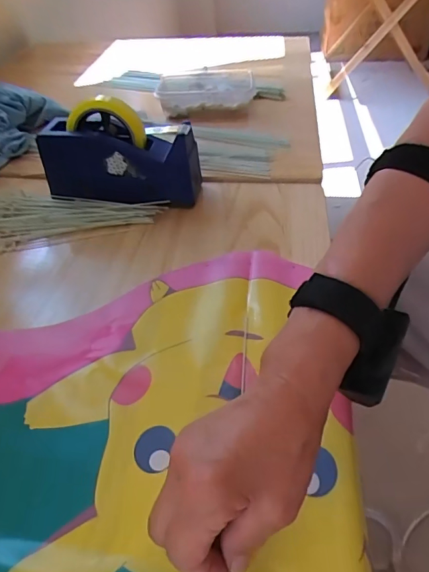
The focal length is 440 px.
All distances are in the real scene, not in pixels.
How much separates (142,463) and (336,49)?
8.591 ft

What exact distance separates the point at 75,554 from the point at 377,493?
678mm

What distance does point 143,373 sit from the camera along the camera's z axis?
387mm

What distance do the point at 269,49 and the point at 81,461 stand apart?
1.219 meters

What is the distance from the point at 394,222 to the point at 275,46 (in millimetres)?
1123

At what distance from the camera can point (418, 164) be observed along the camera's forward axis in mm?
289

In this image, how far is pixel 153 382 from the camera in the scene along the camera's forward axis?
0.376 metres

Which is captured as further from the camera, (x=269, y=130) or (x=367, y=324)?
(x=269, y=130)

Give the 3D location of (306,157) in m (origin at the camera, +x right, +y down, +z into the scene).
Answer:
(0.141, -0.195, 0.663)

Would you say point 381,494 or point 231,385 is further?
point 381,494

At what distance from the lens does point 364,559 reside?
0.277 m

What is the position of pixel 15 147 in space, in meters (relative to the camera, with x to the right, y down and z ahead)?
(-0.321, -0.222, 0.702)

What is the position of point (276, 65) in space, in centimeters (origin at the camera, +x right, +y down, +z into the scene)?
(13.7, -48.8, 96.5)

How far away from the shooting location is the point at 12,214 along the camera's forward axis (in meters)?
0.566

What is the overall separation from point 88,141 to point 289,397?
43.1cm

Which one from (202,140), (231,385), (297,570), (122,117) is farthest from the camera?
(202,140)

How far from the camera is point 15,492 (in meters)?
0.315

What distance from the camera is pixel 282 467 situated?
9.44 inches

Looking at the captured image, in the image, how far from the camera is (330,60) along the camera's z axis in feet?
8.008

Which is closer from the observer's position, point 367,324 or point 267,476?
point 267,476

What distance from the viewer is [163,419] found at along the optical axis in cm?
35.5

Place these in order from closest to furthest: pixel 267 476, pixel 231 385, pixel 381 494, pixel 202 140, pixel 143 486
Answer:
pixel 267 476 < pixel 143 486 < pixel 231 385 < pixel 202 140 < pixel 381 494

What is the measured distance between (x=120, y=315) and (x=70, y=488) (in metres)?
0.174
